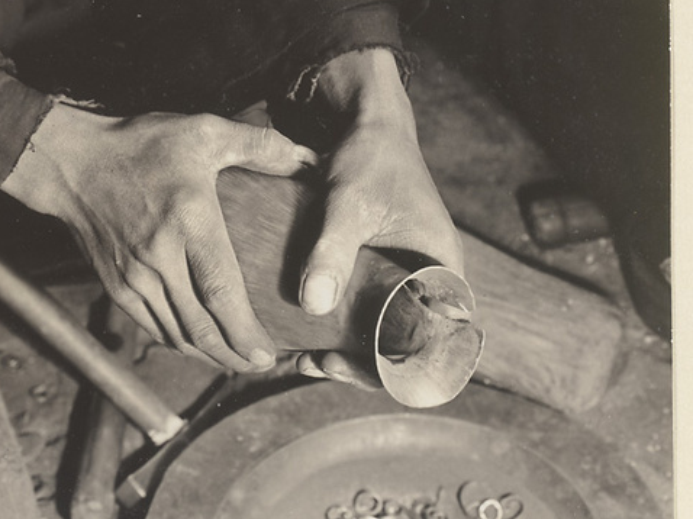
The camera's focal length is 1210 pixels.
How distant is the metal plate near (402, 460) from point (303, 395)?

The direct distance between point (303, 395) and the metal plate near (402, 460) works out to 6.9 centimeters.

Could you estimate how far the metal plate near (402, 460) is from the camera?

By my estimate, the metal plate near (402, 460) is 70.1 centimeters from the camera.

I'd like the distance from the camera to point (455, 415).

Along the camera's viewing axis, point (455, 415) is 69.1 centimeters out.

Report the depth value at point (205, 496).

Looking through the camera, point (205, 496) is about 67.4 centimeters away.

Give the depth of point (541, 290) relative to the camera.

From where the picture was taken, point (541, 290) is about 73.4 centimeters away.

